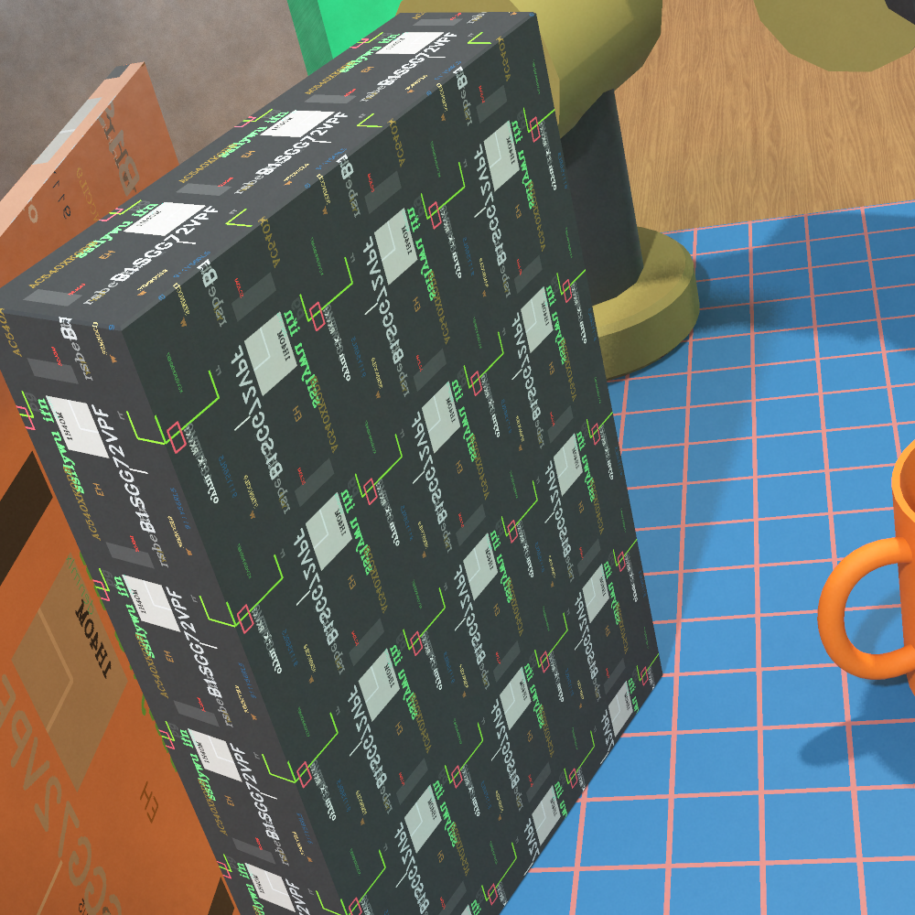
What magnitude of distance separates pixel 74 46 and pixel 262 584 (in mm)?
1595

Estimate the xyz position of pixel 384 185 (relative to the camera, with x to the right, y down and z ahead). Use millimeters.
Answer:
(-21, -80, 457)

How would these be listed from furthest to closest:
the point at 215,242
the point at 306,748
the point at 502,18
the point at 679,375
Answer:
the point at 679,375, the point at 502,18, the point at 306,748, the point at 215,242

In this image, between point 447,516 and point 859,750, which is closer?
point 447,516

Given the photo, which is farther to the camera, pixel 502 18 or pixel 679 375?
pixel 679 375

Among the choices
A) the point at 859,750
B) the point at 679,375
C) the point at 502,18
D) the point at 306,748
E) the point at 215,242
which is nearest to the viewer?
the point at 215,242

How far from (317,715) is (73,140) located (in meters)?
0.544

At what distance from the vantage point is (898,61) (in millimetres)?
2699

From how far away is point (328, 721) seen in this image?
0.474 metres

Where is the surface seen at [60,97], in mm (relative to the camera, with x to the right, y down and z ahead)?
(-491, -445, 1927)

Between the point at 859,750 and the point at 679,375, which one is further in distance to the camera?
the point at 679,375

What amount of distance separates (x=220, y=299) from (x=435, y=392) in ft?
0.347

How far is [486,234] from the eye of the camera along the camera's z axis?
1.656ft

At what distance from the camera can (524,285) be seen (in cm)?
52.9

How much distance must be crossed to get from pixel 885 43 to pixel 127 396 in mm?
546

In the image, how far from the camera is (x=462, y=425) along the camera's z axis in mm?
510

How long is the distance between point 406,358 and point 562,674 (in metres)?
0.170

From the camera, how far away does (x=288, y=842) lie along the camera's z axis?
490 millimetres

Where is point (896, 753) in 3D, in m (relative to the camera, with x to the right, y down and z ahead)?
(0.170, 0.115, 0.605)

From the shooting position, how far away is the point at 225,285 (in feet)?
1.337

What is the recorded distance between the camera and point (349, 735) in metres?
0.484

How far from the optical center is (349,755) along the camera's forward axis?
0.486 meters

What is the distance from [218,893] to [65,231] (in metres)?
0.428
